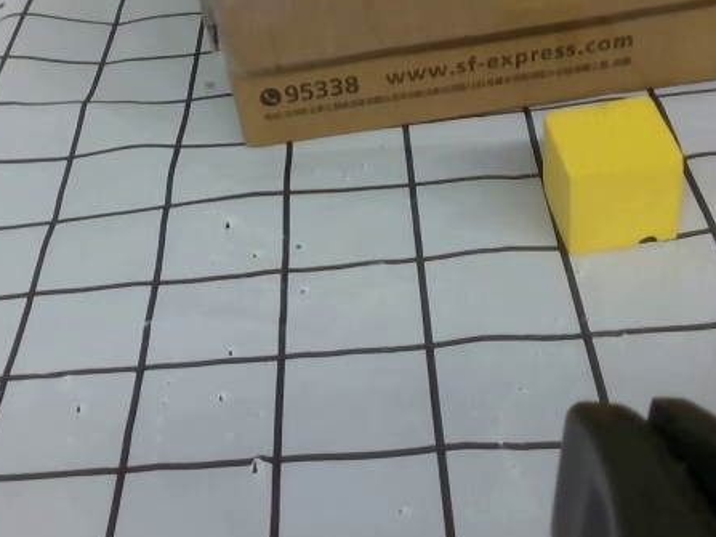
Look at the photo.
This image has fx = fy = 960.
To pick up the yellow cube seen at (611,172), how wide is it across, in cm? 4.8 cm
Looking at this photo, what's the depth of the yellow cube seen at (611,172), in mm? 303 mm
